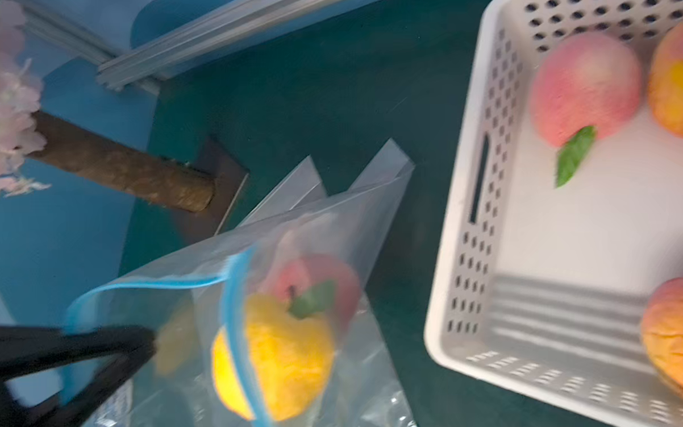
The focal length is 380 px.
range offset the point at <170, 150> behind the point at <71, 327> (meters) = 0.546
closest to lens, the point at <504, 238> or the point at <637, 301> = point at <637, 301>
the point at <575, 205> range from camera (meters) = 0.284
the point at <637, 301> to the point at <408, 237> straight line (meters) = 0.192
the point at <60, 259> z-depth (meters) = 0.739
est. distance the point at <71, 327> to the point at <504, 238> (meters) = 0.294
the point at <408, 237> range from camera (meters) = 0.374
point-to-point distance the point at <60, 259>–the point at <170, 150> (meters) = 0.273
